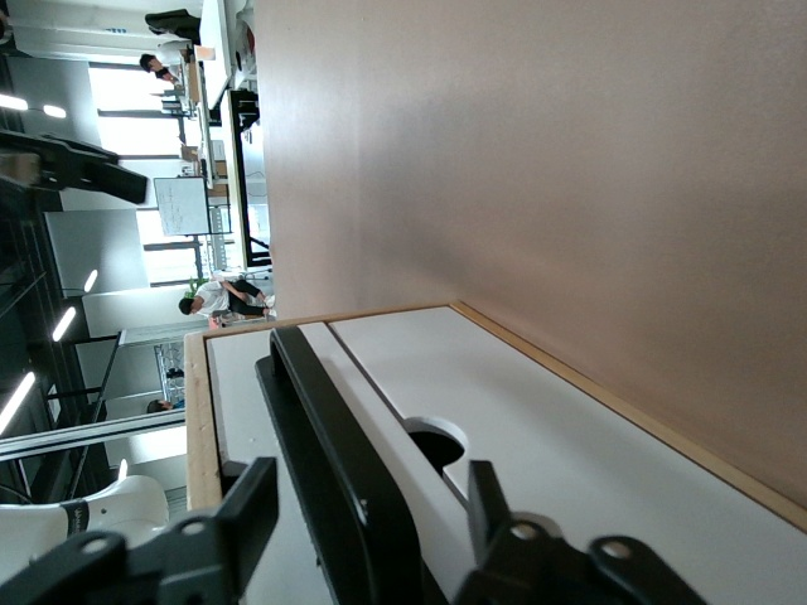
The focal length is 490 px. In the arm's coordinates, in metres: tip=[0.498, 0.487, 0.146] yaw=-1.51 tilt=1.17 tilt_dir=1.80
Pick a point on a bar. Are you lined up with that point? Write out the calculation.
Bar: pixel (334, 441)
Spot straight below the gripper: (675, 398)
Error right in the image ~ 0.001 m
Error up in the image ~ 0.020 m (measured in the arm's xy plane; from this camera angle, the point appears below the landing spot)
Image right, in the arm's axes = (cos(yaw), sin(yaw)) = (cos(-1.51), sin(-1.51)) = (0.061, -0.998)
Image up, in the arm's axes = (-sin(yaw), cos(yaw)) = (0.998, 0.061)
Move = error right * image right + error up * image up = 0.001 * (0.061, -0.998) + 0.020 * (0.998, 0.061) = (0.020, 0.000) m
New position = tip + move = (0.498, 0.487) + (0.020, 0.000) = (0.518, 0.487) m
Distance to move = sqrt(0.020**2 + 0.000**2) = 0.02000 m
Lined up (within 0.02 m)? 0.02000 >= 0.02, so no
